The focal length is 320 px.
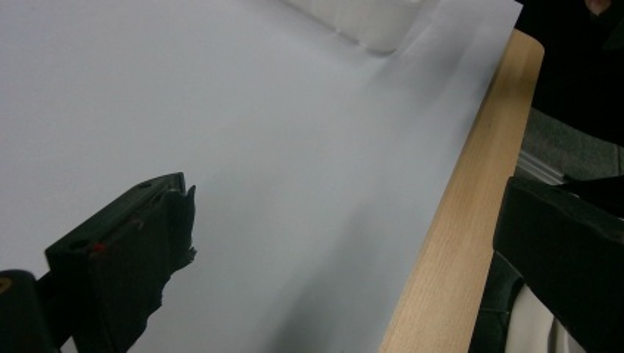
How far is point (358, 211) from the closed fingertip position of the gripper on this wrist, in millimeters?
81

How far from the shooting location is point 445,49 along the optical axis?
1.040ft

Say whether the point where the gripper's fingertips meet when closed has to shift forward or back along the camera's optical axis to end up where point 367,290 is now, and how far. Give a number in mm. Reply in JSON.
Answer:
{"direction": "forward", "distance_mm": 51}

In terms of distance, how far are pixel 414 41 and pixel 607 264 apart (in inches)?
11.65

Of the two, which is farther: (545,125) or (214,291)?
(545,125)

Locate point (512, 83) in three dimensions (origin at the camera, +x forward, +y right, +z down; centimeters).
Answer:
(34.3, 21.7, -10.2)

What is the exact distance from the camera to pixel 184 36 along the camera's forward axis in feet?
0.815

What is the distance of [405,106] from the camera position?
0.255 m

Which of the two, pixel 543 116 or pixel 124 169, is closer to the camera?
pixel 124 169

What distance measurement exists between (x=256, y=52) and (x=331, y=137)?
0.325ft

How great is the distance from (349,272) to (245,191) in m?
0.073

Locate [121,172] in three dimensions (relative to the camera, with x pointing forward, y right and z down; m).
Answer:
(0.174, -0.104, -0.002)

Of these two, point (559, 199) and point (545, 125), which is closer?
point (559, 199)

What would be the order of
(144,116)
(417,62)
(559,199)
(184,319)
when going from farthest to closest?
(417,62) → (144,116) → (184,319) → (559,199)

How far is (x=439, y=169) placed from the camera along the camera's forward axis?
224mm

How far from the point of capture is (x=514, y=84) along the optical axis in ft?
1.123

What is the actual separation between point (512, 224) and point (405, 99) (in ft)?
0.637

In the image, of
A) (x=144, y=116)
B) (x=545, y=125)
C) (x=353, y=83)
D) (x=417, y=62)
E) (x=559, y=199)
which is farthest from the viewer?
(x=545, y=125)

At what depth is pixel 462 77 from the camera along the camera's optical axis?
296mm

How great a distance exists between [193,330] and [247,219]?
0.191 ft

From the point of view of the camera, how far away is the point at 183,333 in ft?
0.450

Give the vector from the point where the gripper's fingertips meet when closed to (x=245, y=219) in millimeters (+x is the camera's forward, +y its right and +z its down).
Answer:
(60, -46, 16)

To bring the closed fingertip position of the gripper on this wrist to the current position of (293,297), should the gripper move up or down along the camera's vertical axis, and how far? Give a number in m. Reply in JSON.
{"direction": "down", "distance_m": 0.051}

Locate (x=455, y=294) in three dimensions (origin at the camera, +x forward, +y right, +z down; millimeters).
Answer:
(194, 87, 72)

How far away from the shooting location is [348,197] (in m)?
0.195

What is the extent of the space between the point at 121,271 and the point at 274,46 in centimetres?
23.7

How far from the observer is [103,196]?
0.538 feet
